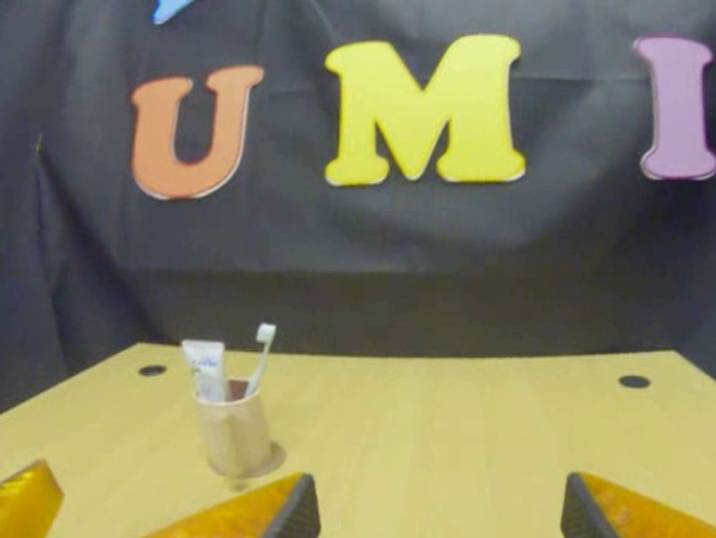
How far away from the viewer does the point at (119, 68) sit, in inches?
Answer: about 37.5in
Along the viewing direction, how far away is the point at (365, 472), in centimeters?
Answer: about 50.0cm
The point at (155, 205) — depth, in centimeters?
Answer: about 94.9cm
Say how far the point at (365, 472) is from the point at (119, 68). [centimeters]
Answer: about 108.9cm
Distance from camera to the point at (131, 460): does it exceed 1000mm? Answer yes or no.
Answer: no
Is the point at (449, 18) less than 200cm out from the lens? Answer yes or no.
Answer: yes
